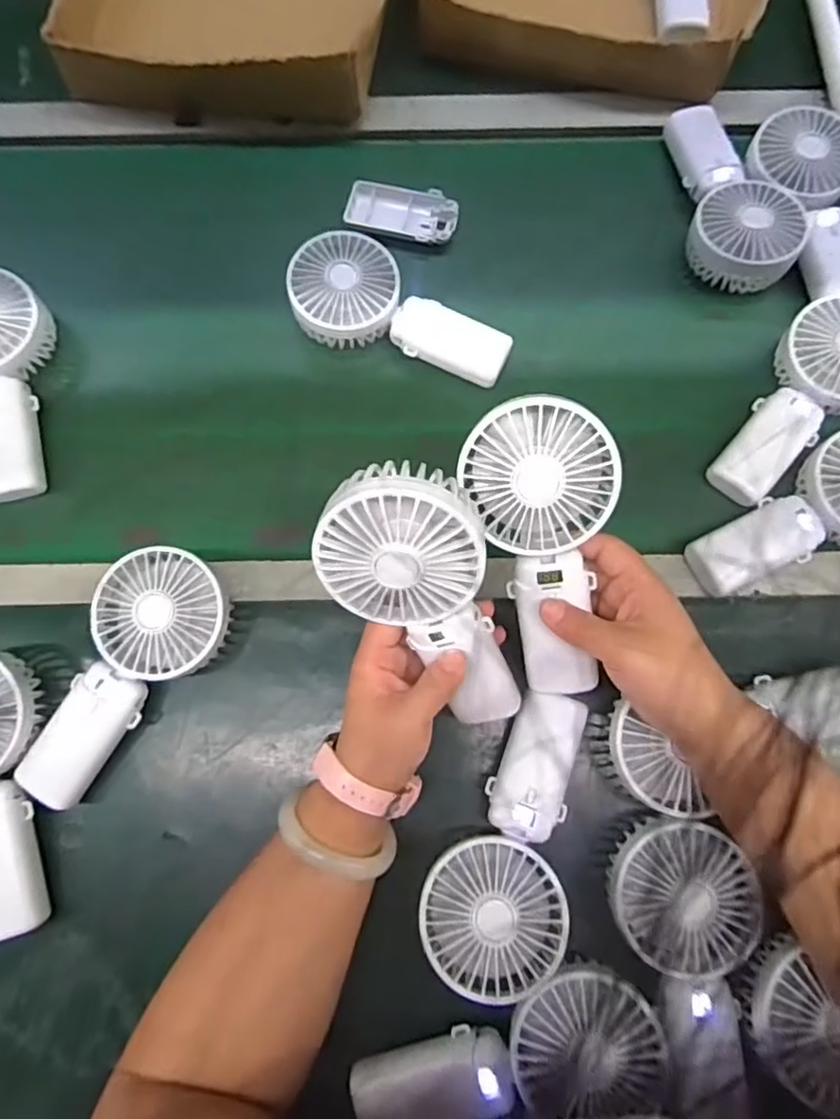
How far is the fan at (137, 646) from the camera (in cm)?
44.4
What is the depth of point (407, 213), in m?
0.561
